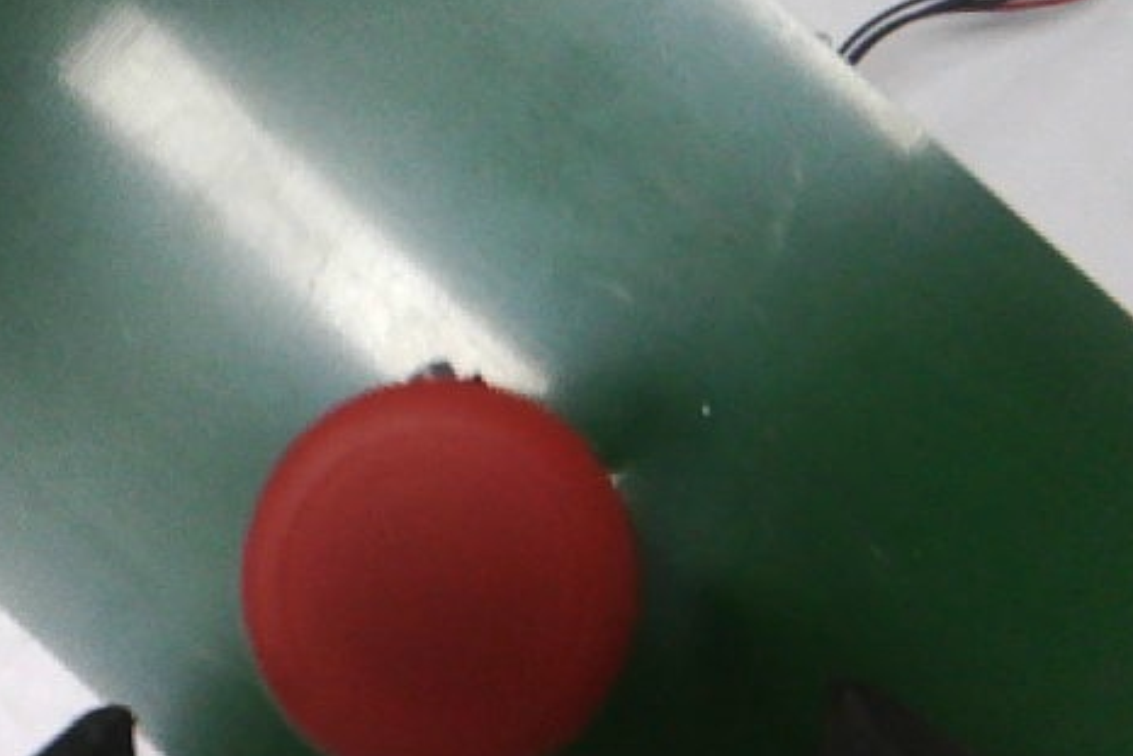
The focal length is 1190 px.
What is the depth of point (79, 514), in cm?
19.1
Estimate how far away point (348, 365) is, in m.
0.188
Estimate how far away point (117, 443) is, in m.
0.190
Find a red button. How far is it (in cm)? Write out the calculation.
Pixel: (441, 562)
Opposite edges: (244, 584), (635, 584)
Size in the image = 635 − 244 = 391 px
Physical size ≈ 4.2 cm
Distance from the camera = focal length × physical size ÷ size in the image = 1190 × 4.2 ÷ 391 = 12.8 cm
